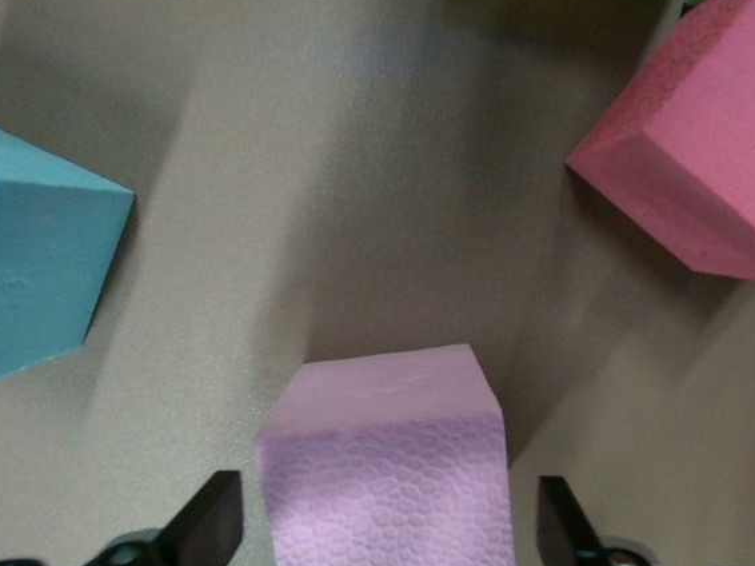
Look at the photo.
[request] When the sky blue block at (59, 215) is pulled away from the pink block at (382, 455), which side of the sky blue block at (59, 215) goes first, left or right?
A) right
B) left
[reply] B)
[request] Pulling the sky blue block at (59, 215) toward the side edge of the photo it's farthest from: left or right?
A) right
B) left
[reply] A)
